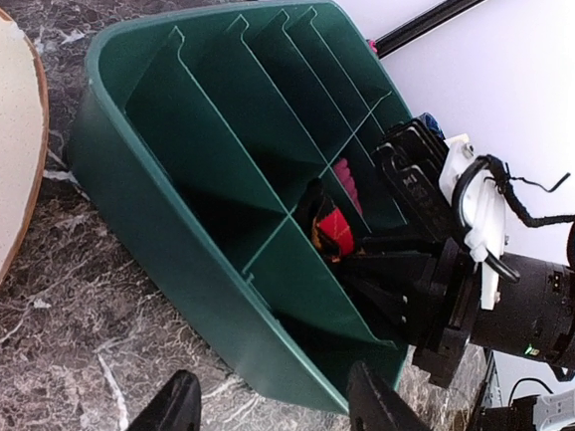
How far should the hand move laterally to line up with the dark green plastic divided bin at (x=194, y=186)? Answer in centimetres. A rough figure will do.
left: 4 centimetres
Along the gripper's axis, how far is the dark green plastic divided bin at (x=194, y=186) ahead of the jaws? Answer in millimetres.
117 millimetres
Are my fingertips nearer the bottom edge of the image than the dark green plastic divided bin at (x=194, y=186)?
yes
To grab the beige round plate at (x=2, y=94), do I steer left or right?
left
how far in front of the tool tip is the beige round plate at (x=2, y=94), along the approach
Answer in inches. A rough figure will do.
3 inches
